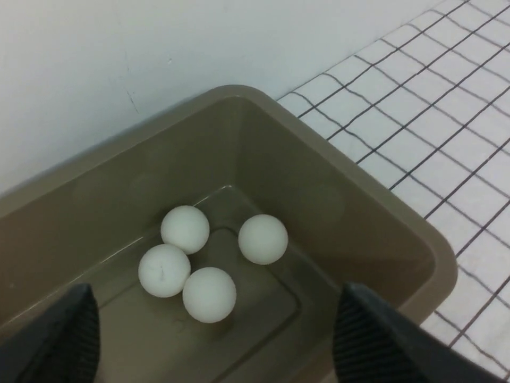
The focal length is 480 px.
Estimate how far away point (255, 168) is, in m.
0.421
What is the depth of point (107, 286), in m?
0.390
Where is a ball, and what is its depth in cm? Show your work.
Pixel: (165, 264)
Edges: (151, 294), (175, 246)
Size in pixels = sqrt((175 - 151)^2 + (294 - 246)^2) = 54 px
True size ≈ 4.0 cm
Depth = focal length * true size / size in pixels = 480 * 4.0 / 54 = 35.6 cm
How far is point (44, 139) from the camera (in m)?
0.357
